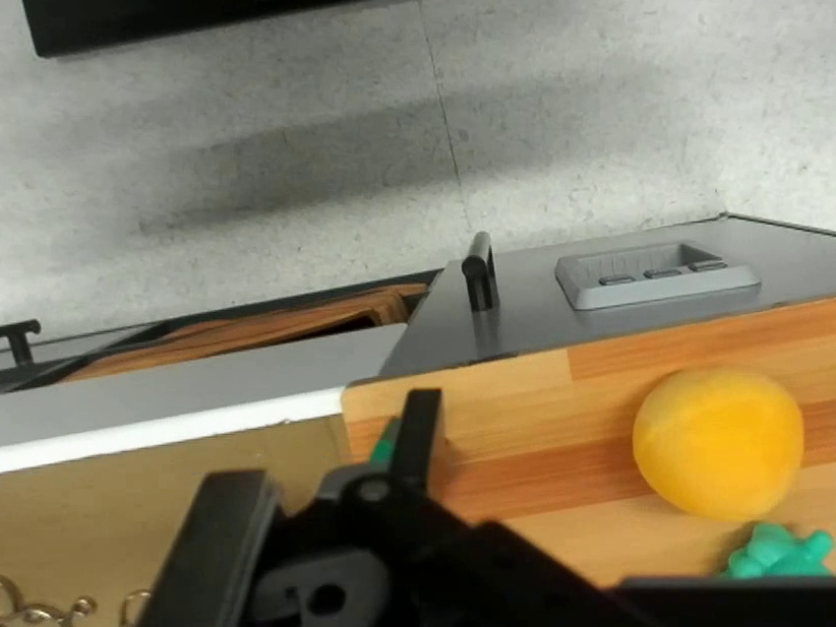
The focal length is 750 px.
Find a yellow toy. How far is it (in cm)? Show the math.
Location: (719, 442)
Opposite edges: (632, 444), (804, 444)
Apparent size = 804 − 632 = 172 px
Actual size ≈ 7.3 cm
Depth = focal length × actual size ÷ apparent size = 750 × 7.3 ÷ 172 = 31.8 cm
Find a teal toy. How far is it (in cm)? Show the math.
Location: (777, 550)
Opposite edges: (732, 551), (832, 548)
Apparent size = √((832 − 732)² + (551 − 548)²) = 100 px
Actual size ≈ 4.3 cm
Depth = focal length × actual size ÷ apparent size = 750 × 4.3 ÷ 100 = 32.2 cm
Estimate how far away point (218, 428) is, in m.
0.378
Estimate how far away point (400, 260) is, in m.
0.918
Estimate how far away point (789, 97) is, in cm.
88.0
